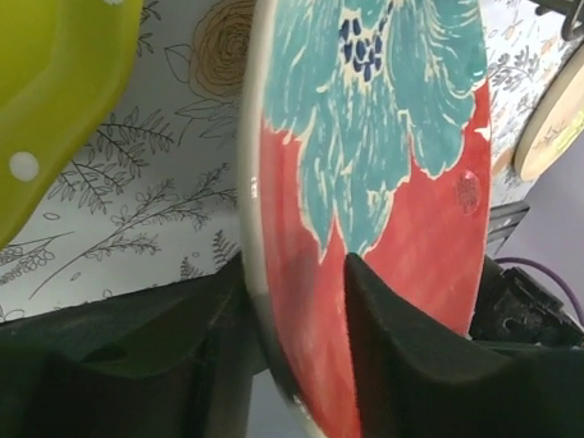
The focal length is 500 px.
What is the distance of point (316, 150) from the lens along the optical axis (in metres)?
0.153

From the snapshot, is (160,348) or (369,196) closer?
(160,348)

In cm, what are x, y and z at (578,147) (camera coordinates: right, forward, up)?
(40.6, 69.4, 10.1)

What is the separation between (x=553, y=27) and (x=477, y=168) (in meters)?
0.194

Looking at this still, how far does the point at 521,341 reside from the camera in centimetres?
46.1

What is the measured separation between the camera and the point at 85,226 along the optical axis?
177mm

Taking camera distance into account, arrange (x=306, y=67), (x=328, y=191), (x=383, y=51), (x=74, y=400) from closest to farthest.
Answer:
(x=74, y=400) < (x=306, y=67) < (x=328, y=191) < (x=383, y=51)

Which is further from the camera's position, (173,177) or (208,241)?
(208,241)

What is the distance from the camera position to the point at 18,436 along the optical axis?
3.2cm

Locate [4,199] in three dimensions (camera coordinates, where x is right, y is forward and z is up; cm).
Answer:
(-7.1, 12.5, 0.5)

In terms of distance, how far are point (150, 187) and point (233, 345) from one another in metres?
0.120

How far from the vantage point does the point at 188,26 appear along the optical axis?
0.154 meters

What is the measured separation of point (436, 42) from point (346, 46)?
7.4cm

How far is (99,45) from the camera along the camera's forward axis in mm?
117

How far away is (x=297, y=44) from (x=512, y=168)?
0.490m

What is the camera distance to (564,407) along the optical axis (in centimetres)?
3.1

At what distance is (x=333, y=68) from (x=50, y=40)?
3.21 inches

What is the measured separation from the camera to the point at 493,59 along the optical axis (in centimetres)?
33.0

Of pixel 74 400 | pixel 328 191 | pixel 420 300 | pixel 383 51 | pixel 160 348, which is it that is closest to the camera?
pixel 74 400

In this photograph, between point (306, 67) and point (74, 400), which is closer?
point (74, 400)

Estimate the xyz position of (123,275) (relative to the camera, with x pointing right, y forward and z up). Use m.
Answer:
(-0.069, 0.209, -0.023)

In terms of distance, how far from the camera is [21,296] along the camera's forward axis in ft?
0.583

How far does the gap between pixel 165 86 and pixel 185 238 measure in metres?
0.078
